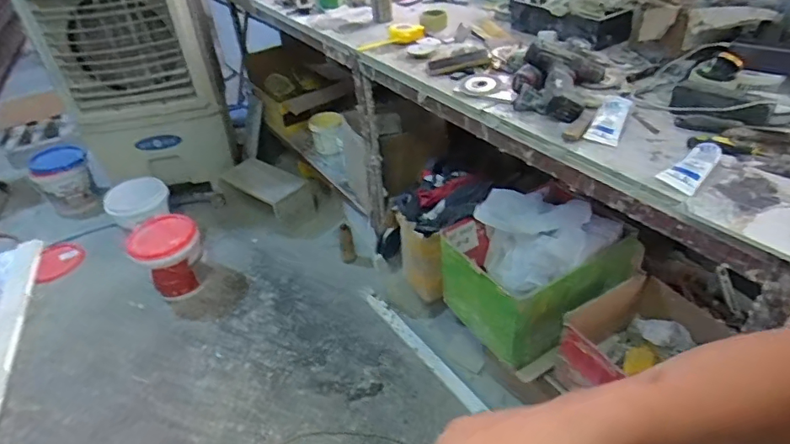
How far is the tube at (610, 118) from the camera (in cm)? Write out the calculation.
Opposite edges: (618, 96), (599, 143)
True size ≈ 10.3 cm
Size in pixels = sqrt((618 - 599)^2 + (143 - 96)^2) = 51 px
Focal length ≈ 500 px
Distance from the camera = focal length * true size / size in pixels = 500 * 10.3 / 51 = 101.0 cm
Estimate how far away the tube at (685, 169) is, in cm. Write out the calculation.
Opposite edges: (711, 142), (675, 189)
True size ≈ 9.8 cm
Size in pixels = sqrt((711 - 675)^2 + (189 - 142)^2) = 59 px
Distance from the camera = focal length * true size / size in pixels = 500 * 9.8 / 59 = 83.1 cm
